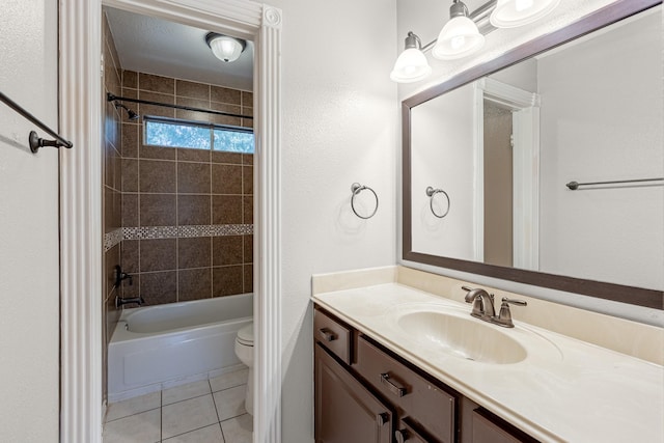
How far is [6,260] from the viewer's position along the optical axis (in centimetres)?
59

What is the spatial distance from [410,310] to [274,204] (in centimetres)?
74

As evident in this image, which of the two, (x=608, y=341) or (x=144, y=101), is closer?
(x=608, y=341)

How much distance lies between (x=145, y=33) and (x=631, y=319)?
294cm

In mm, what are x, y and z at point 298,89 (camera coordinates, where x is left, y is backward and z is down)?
(159, -1400, -622)

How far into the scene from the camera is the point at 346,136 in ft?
4.99

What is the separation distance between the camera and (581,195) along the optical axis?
38.0 inches

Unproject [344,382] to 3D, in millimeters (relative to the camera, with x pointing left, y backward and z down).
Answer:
(-51, -1165, 632)

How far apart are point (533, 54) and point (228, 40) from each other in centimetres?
186

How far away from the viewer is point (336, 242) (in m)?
1.51

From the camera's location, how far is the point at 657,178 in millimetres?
799

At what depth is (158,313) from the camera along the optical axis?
2.67 meters

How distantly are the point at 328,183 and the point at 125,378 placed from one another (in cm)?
194

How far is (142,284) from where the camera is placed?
2.68m

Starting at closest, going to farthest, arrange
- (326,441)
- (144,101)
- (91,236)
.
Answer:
(91,236) → (326,441) → (144,101)

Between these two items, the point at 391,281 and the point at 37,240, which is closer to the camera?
the point at 37,240

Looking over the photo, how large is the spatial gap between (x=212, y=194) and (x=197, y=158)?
0.37 meters

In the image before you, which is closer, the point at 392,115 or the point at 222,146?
the point at 392,115

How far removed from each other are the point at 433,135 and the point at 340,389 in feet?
4.16

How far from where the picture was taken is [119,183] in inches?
97.8

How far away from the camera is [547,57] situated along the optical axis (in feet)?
3.40

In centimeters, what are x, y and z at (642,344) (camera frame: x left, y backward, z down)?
(-84, -80, 33)

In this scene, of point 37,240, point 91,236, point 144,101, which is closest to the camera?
point 37,240
